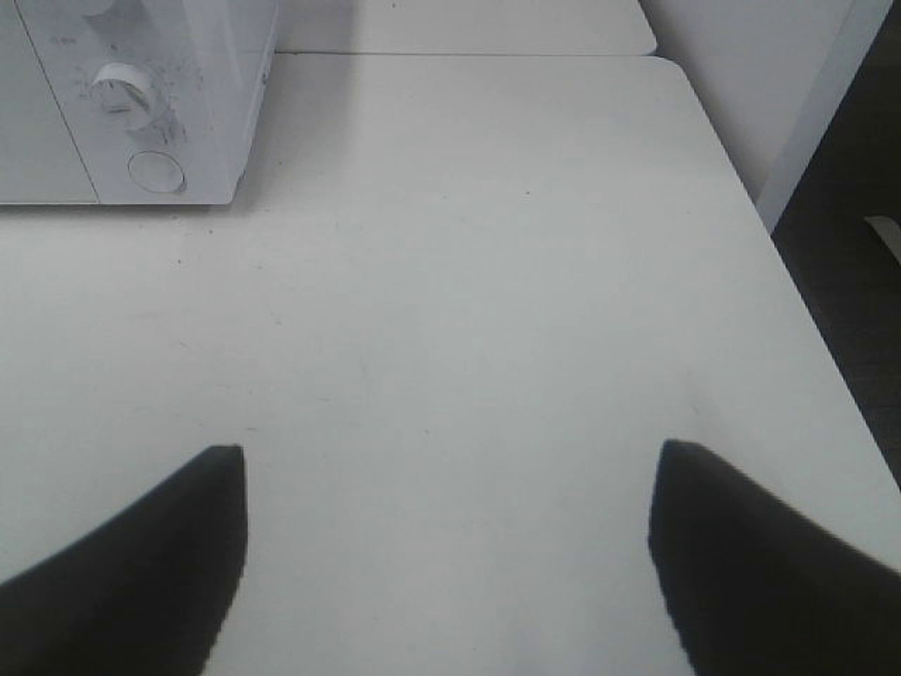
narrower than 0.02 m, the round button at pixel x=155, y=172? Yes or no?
No.
